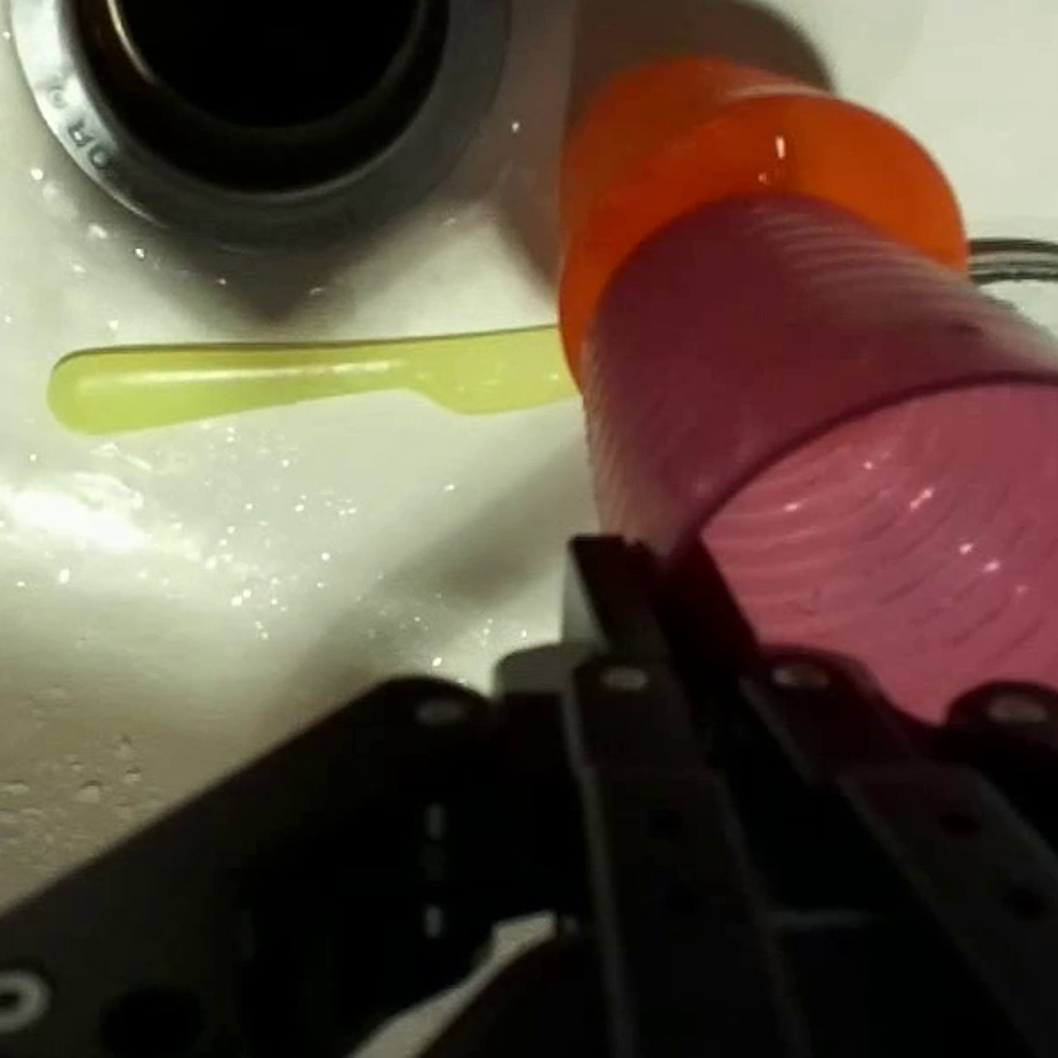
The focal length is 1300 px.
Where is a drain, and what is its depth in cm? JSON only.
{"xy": [262, 9], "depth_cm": 30.7}
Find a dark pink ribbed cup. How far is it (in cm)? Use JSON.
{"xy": [957, 516], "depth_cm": 18.3}
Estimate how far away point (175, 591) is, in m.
0.37
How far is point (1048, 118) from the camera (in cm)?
31.5
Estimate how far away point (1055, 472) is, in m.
0.17
